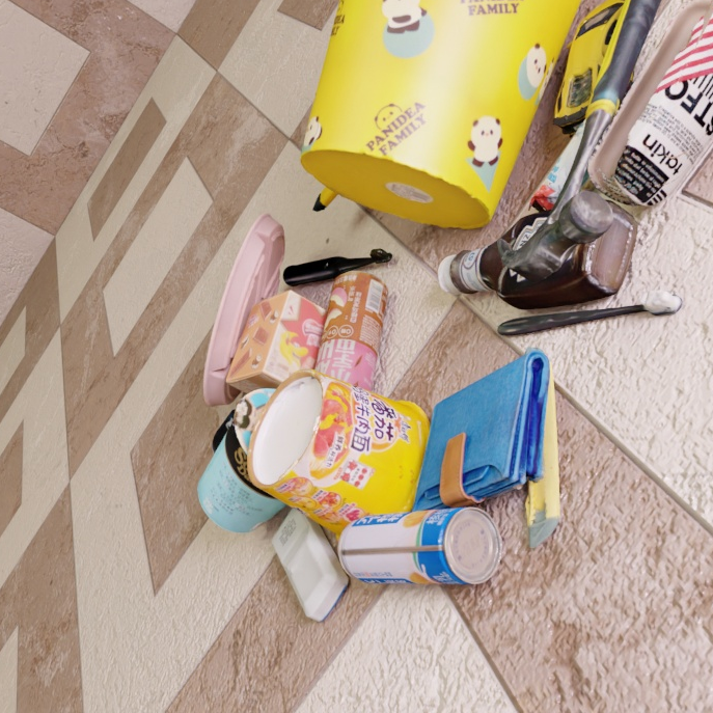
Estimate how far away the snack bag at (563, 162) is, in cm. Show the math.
Edge pixels: (585, 120), (539, 211)
True span across the line of sight ≈ 8.3 cm
Span in the image = sqrt((585 - 539)^2 + (211 - 120)^2) = 102 px
Focal length ≈ 950 px
Distance = focal length * true span / span in the image = 950 * 8.3 / 102 = 77.3 cm
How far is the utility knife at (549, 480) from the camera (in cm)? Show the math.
Edge pixels: (551, 376), (549, 537)
True span across the line of sight ≈ 11.6 cm
Span in the image = sqrt((551 - 549)^2 + (537 - 376)^2) = 161 px
Distance = focal length * true span / span in the image = 950 * 11.6 / 161 = 68.4 cm
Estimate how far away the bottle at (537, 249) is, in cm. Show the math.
Edge pixels: (448, 292), (626, 213)
True span across the line of sight ≈ 15.8 cm
Span in the image = sqrt((626 - 448)^2 + (292 - 213)^2) = 195 px
Distance = focal length * true span / span in the image = 950 * 15.8 / 195 = 77.0 cm
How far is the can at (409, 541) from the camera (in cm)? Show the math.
Edge pixels: (338, 545), (502, 545)
True span across the line of sight ≈ 12.2 cm
Span in the image = 502 - 338 = 164 px
Distance = focal length * true span / span in the image = 950 * 12.2 / 164 = 70.7 cm
